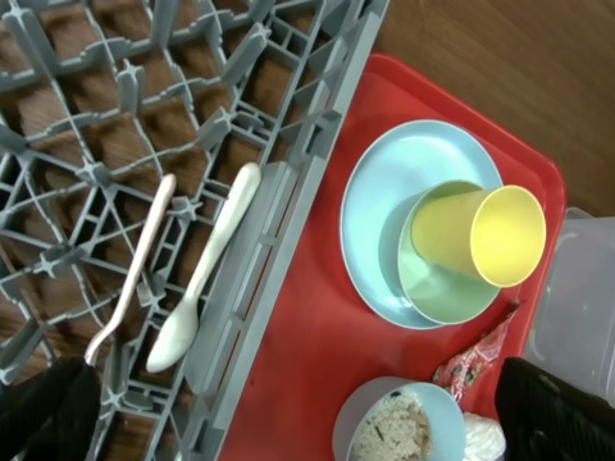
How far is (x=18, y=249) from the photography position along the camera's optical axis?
262 millimetres

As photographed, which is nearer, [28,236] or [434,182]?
[28,236]

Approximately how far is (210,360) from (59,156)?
165mm

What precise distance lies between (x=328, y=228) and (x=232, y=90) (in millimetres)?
134

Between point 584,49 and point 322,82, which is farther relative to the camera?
point 584,49

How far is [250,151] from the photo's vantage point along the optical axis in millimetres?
320

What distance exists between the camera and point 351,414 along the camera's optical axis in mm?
353

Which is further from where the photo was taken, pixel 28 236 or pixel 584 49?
pixel 584 49

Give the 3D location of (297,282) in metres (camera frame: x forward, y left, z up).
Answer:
(0.343, 0.008, -0.043)

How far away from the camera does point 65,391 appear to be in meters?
0.082

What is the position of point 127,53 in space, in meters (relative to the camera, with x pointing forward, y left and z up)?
(0.273, 0.120, 0.118)

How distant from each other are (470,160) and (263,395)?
0.280 metres

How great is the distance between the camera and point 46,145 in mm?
264

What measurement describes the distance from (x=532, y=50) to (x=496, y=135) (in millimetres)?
114

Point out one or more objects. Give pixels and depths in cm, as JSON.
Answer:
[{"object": "green bowl", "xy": [450, 288], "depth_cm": 38.1}, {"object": "fork", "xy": [131, 288], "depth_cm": 26.0}]

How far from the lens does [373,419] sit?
1.201ft

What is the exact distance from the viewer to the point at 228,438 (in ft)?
1.065

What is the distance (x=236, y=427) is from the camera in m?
0.327
